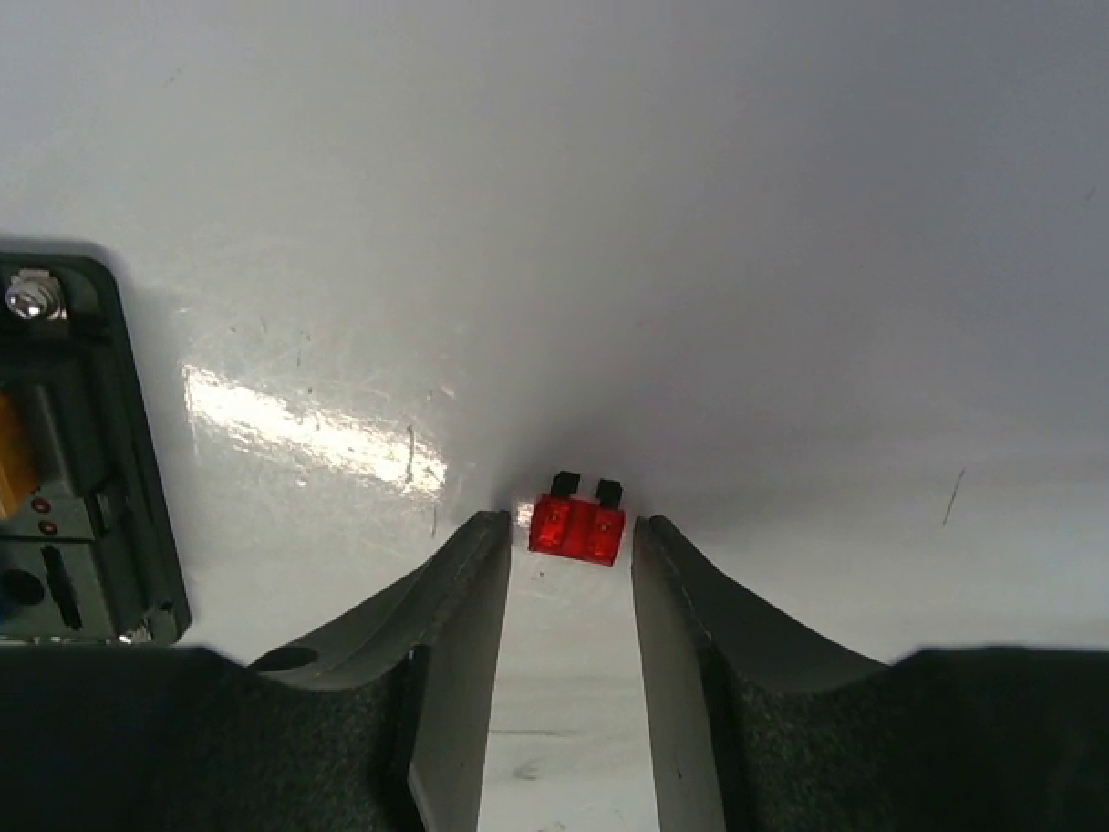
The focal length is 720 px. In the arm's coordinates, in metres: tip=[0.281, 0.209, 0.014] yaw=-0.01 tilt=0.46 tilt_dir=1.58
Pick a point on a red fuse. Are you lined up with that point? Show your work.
Red fuse: pixel (571, 528)
Going straight down, the gripper lands at: (556, 529)
Gap right in the picture ≈ 0.003 m
Gap up in the picture ≈ 0.002 m
Picture right, in the arm's axes = (cos(yaw), sin(yaw)) = (cos(-0.01), sin(-0.01)) = (1.000, -0.010)
Picture up, in the arm's axes = (-sin(yaw), cos(yaw)) = (0.010, 1.000)
Move = gap right · picture right + gap up · picture up = 0.003 · (1.000, -0.010) + 0.002 · (0.010, 1.000) = (0.003, 0.002) m
Goal = tip + move = (0.281, 0.209) + (0.003, 0.002) = (0.284, 0.211) m
Length of the move = √(0.003² + 0.002²) = 0.004 m
Lined up (within 0.02 m)? 0.004 < 0.02, so yes
